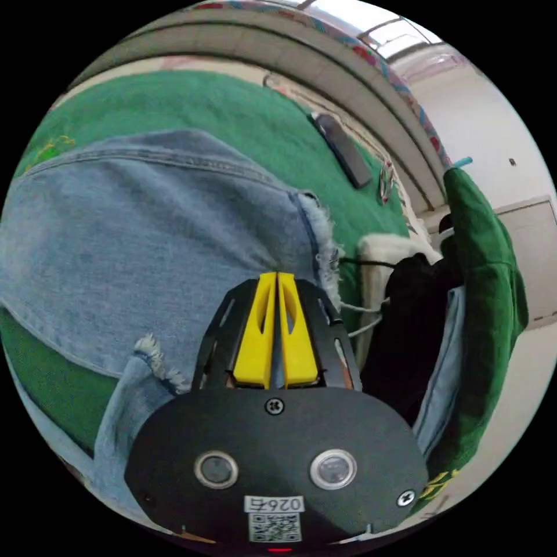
> Which is closer: pixel (422, 315), pixel (370, 331)? Answer in a sentence.
Measured from the camera, the closer of pixel (422, 315) and pixel (370, 331) is pixel (422, 315).
> Is pixel (409, 375) located more distant from the camera compared to pixel (416, 292)? Return a boolean.
false
> Now find how far pixel (409, 375) is from pixel (422, 315). In inches, please. Answer in a sentence.
The real-world distance between pixel (422, 315) and pixel (409, 375) is approximately 3 inches.
> Find the depth of pixel (418, 351). In inches, please. Answer in a sentence.
Looking through the camera, pixel (418, 351) is about 5 inches away.
> From the camera, how far is pixel (409, 373), in inches? Answer in a sentence.
Pixel (409, 373) sits 5 inches from the camera.
> What's the camera's distance to pixel (404, 332), in inches? Answer in a sentence.
Looking through the camera, pixel (404, 332) is about 6 inches away.
> How far is pixel (370, 331) away from pixel (404, 332), in inches? Answer in a sentence.
The vector from pixel (370, 331) to pixel (404, 332) has a length of 3 inches.
